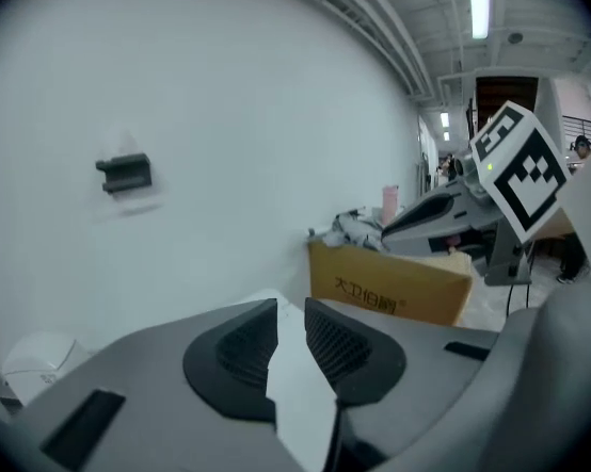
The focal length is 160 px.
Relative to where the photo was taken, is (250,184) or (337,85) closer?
(250,184)

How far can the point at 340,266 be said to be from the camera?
827mm

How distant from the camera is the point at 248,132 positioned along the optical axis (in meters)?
0.63

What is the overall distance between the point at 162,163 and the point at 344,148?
1.11 meters

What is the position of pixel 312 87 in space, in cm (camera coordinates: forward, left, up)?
(77.7, -11.3, 93.0)

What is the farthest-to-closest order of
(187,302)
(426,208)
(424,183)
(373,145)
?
1. (424,183)
2. (373,145)
3. (187,302)
4. (426,208)

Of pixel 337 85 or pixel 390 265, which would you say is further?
pixel 337 85

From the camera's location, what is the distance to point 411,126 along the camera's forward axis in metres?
2.18

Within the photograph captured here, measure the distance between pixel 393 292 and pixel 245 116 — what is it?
1014 mm

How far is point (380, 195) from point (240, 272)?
1.55 meters

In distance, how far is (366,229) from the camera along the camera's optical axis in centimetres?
72.8

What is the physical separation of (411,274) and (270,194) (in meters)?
0.71

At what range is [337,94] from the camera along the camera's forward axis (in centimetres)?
92.2

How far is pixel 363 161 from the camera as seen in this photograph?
1.26 meters

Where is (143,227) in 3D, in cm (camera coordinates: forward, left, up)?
(46.1, 56.3, 2.1)

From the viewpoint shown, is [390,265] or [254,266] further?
[254,266]

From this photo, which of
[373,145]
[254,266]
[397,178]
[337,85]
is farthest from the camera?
[397,178]

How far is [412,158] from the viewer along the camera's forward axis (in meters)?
2.33

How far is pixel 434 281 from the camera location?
1.564 feet

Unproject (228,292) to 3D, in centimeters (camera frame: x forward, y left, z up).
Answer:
(73.9, 32.3, -28.1)

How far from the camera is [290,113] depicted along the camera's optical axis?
2.409 ft

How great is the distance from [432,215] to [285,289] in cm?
89.9

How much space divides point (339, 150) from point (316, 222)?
551 millimetres
